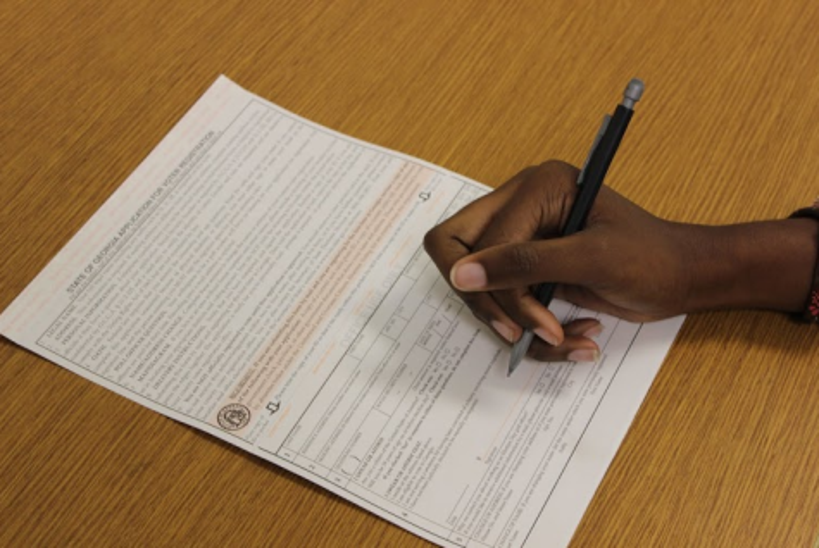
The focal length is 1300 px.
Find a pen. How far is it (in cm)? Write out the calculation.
Pixel: (587, 192)
Edges: (507, 374), (635, 78)
Size in pixels = √((635 - 507)² + (374 - 78)²) = 322 px
Real size ≈ 14.0 cm
Depth = focal length · real size / size in pixels = 1300 · 14.0 / 322 = 56.5 cm
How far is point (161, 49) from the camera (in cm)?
68.7
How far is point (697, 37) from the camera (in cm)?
67.7
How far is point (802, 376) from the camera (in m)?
0.57
